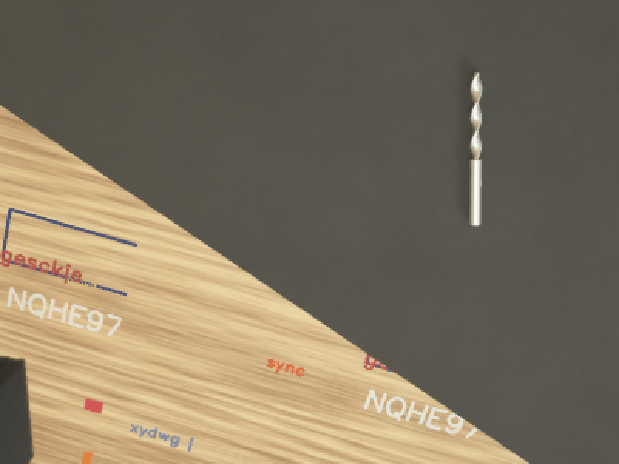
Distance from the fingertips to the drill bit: 0.288 m.
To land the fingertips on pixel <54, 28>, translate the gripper 0.149 m left, 0.052 m up and 0.294 m forward.
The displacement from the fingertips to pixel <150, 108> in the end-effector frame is 0.100 m left, 0.010 m up and 0.293 m forward.
